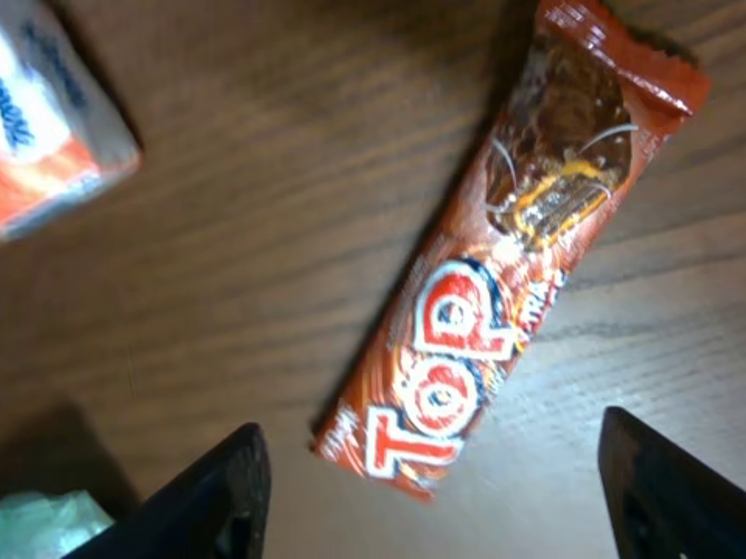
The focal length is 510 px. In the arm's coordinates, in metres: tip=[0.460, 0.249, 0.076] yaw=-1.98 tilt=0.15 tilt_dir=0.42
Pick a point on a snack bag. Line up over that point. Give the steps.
Snack bag: pixel (605, 95)
Spot straight below the gripper: (443, 322)
Gap right in the image ≈ 0.041 m
Gap up in the image ≈ 0.067 m
Image right, in the arm's axes = (cos(yaw), sin(yaw)) = (cos(-1.98), sin(-1.98)) = (-0.398, -0.917)
Image up, in the arm's axes = (-sin(yaw), cos(yaw)) = (0.917, -0.398)
Move = gap right * image right + gap up * image up = 0.041 * (-0.398, -0.917) + 0.067 * (0.917, -0.398) = (0.045, -0.064) m
New position = tip + move = (0.460, 0.249) + (0.045, -0.064) = (0.505, 0.185) m
Length of the move = sqrt(0.045^2 + (-0.064)^2) = 0.078 m
Lined up before the move (within 0.02 m)? 0.078 >= 0.02, so no
